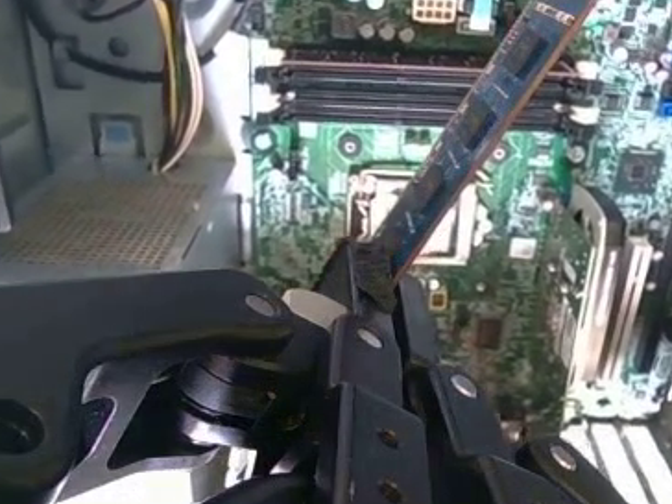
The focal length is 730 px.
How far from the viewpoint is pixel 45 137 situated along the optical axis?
1.260 feet

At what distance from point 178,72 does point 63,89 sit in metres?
0.063

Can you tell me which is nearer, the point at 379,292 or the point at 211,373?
the point at 211,373

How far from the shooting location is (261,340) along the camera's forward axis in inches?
4.18

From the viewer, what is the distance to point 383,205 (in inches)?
15.04

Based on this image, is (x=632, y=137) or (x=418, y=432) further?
(x=632, y=137)

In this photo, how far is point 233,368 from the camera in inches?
4.11

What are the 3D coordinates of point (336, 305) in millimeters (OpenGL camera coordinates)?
(0, -10, -139)

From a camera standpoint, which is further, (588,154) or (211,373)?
(588,154)

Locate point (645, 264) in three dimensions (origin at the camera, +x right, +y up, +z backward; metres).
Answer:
(0.162, -0.007, -0.379)

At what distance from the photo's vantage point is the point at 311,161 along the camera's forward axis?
14.90 inches

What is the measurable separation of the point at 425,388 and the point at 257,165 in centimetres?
27.2

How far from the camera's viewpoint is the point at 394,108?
0.359 m

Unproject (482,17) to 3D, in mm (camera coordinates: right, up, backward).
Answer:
(64, 101, -326)

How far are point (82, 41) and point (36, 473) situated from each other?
1.119ft

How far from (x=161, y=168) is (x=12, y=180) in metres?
0.068

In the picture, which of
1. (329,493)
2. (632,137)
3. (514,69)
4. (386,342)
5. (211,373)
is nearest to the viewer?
(329,493)

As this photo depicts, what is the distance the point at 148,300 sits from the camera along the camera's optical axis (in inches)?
3.80

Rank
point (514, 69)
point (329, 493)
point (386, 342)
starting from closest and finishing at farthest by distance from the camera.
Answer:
point (329, 493) < point (386, 342) < point (514, 69)

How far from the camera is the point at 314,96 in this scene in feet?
1.174

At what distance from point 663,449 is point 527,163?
0.632 feet

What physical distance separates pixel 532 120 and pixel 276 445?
0.286 m

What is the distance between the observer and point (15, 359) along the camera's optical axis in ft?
0.246
